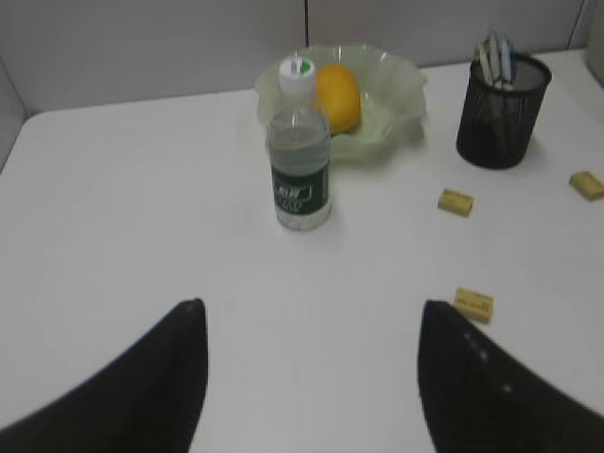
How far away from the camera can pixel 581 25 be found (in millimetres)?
716

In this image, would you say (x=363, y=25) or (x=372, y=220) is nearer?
(x=372, y=220)

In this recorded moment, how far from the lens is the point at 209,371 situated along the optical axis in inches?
16.64

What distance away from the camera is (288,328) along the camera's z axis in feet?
1.47

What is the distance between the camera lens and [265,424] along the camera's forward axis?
1.285ft

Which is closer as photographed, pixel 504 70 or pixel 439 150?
pixel 504 70

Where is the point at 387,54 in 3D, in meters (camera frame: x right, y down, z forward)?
(0.114, -0.229, 0.663)

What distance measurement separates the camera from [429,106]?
66.6 centimetres

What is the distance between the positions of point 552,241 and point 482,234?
0.07 meters

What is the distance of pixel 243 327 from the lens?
44.9 centimetres

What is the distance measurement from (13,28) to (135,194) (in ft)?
0.88

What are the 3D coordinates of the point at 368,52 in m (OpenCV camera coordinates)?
(0.089, -0.234, 0.669)

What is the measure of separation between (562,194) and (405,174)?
0.541 feet

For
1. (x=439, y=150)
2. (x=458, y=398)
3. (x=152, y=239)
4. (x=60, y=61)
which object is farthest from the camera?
(x=60, y=61)

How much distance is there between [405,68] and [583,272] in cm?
32.4

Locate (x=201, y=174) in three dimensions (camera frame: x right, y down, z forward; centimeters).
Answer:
(-12.0, -6.2, 59.5)

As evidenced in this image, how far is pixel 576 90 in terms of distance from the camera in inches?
26.55

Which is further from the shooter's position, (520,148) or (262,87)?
(262,87)

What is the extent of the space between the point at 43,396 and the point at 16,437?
0.40 m

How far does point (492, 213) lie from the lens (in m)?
0.53

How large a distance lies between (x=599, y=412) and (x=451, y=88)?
450 mm

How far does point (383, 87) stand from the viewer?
66.3 centimetres

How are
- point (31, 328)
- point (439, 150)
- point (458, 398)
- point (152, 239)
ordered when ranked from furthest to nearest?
point (439, 150)
point (152, 239)
point (31, 328)
point (458, 398)
